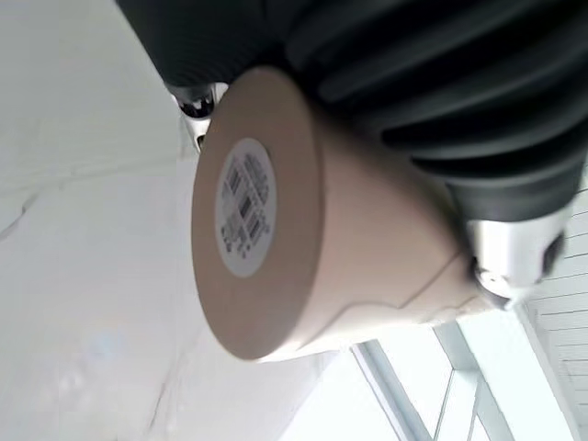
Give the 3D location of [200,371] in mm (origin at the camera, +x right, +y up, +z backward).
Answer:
(-226, -309, -650)

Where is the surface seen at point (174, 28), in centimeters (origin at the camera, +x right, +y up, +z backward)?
(-3.2, 5.2, -7.3)

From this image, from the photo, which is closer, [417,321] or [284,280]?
[284,280]

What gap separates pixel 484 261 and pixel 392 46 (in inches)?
2.75

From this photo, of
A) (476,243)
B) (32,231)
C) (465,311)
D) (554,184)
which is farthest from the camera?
(32,231)

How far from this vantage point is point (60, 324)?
488 millimetres

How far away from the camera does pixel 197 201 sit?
111mm

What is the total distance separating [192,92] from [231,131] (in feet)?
0.088

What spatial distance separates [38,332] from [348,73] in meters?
0.633

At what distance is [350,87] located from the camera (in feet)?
0.203

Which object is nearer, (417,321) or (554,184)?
(554,184)

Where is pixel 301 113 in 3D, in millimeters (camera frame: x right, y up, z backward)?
(0, 29, -69)

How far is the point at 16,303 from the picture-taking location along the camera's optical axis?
1.495 ft

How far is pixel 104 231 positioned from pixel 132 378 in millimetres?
287

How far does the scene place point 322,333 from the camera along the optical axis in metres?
0.076

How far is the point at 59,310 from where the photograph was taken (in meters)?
0.488

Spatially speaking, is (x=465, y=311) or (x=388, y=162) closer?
(x=388, y=162)

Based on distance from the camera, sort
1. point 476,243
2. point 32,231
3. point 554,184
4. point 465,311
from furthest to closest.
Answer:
point 32,231
point 465,311
point 476,243
point 554,184

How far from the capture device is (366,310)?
81 millimetres

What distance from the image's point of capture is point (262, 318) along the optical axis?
0.078 m

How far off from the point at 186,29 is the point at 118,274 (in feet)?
1.892

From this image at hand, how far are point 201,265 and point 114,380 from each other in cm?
59.2

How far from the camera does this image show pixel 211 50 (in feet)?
0.257
